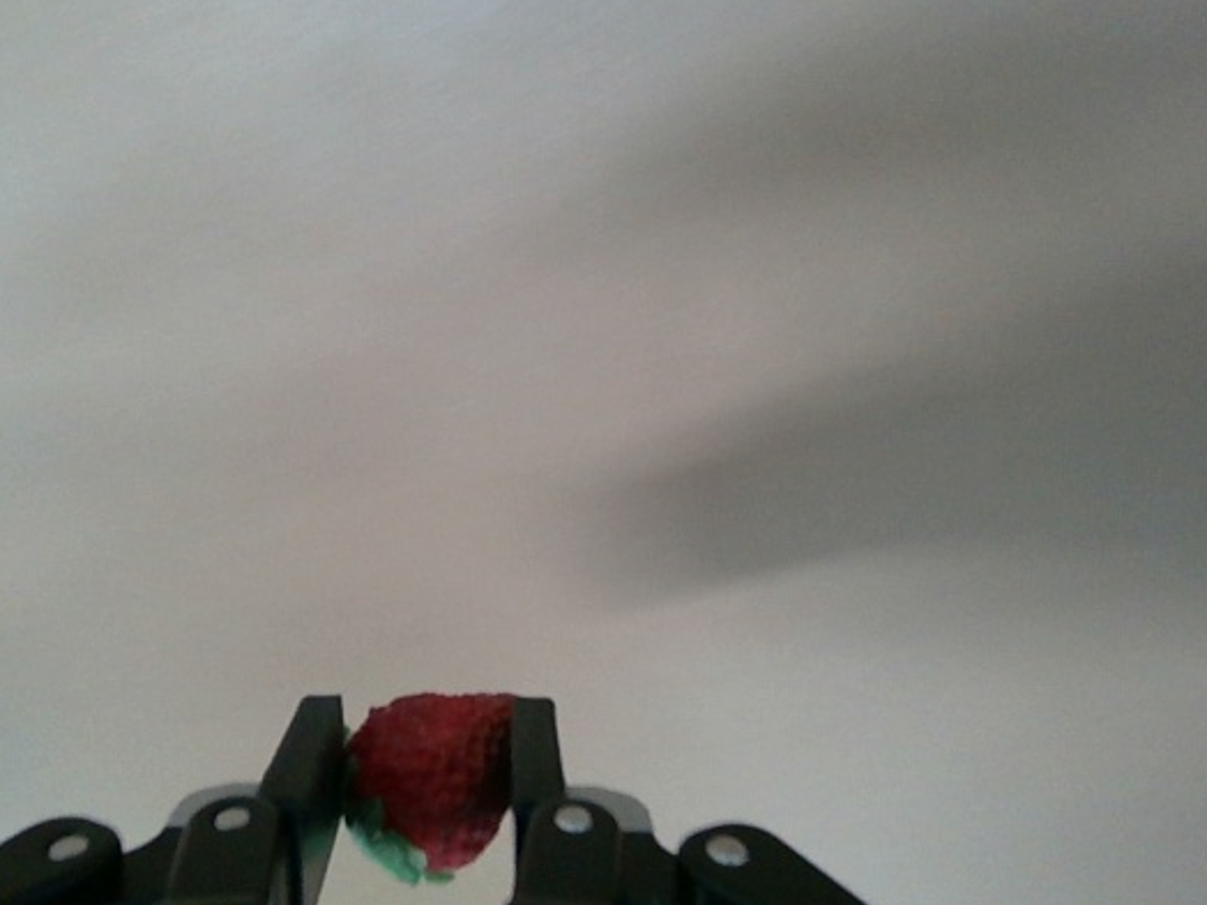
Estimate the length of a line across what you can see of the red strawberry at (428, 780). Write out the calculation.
Physical size ≈ 2.9 cm
Endpoints: (425, 876), (431, 694)
Size in the image = sqrt((431 - 425)^2 + (876 - 694)^2) = 182 px
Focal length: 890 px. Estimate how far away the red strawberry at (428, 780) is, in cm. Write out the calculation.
Distance = focal length * physical size / size in the image = 890 * 2.9 / 182 = 14.2 cm
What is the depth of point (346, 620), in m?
0.288
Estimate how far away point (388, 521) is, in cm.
26.7
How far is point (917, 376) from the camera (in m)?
0.212
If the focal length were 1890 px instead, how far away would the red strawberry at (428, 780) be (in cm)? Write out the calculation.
Distance = focal length * physical size / size in the image = 1890 * 2.9 / 182 = 30.1 cm
